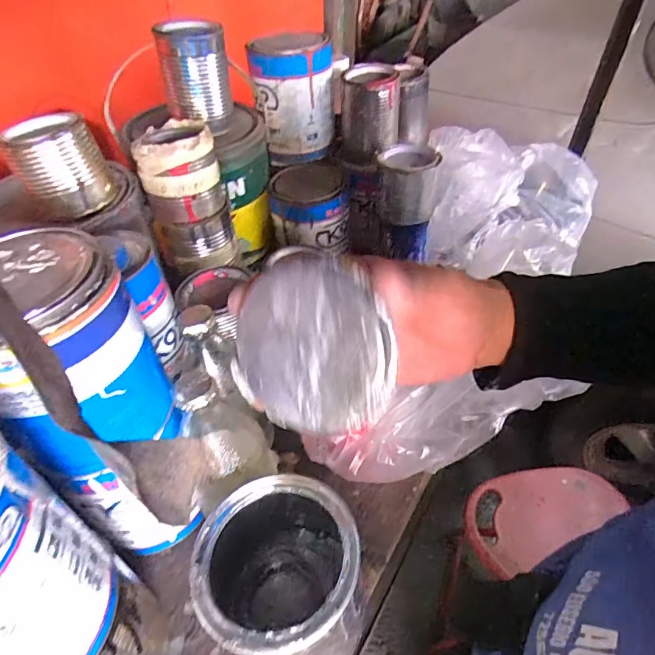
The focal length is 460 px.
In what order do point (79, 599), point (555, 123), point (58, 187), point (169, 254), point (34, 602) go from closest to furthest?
point (34, 602)
point (79, 599)
point (58, 187)
point (169, 254)
point (555, 123)

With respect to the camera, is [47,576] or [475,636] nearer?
[47,576]

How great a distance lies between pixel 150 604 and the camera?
0.345 meters

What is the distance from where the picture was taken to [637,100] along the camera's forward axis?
0.829m

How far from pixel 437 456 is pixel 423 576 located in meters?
0.998

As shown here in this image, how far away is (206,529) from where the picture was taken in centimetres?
29.4

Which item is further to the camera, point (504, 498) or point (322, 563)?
point (504, 498)

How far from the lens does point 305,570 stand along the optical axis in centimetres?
35.1

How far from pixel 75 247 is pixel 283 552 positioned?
10.45 inches

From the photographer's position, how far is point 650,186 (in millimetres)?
823

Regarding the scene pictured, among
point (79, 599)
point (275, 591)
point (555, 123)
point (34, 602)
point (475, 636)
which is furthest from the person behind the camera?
point (475, 636)

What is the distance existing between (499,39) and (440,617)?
57.37 inches

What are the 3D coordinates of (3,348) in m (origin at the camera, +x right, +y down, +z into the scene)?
(-0.161, 0.011, 0.230)

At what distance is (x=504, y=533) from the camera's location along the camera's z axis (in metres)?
0.804

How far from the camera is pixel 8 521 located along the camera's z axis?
0.611 feet

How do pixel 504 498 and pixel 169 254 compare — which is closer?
pixel 169 254

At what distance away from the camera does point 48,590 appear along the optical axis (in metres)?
0.209

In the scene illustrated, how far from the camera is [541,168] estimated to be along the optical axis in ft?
2.195

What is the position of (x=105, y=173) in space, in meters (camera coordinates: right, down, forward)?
(-0.204, -0.142, 0.423)

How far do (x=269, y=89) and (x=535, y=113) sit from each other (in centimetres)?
64.5

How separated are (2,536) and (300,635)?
15.3 centimetres

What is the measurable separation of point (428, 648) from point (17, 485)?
3.922 ft

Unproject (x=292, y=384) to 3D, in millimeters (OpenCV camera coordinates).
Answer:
(-17, 28, 222)
